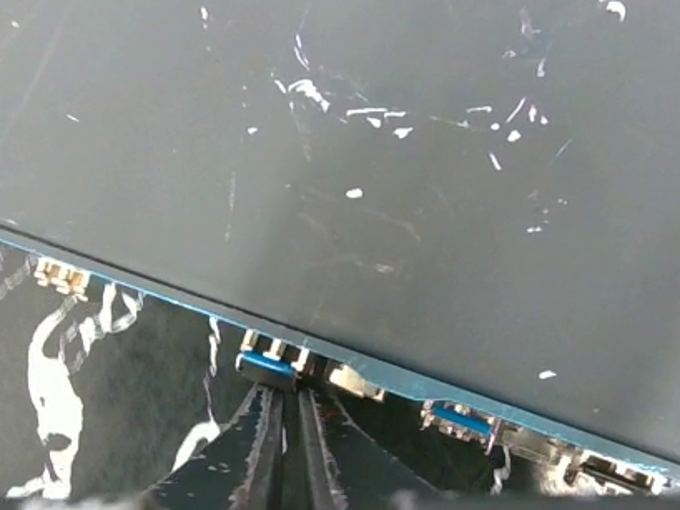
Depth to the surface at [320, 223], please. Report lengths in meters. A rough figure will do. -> 0.16m
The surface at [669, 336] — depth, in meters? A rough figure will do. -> 0.14m
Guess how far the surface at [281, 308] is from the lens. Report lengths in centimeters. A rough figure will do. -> 16cm
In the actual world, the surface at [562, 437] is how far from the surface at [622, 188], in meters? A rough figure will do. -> 0.06m
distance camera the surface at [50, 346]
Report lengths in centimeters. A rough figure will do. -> 18cm
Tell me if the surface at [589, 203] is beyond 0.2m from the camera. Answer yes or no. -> no
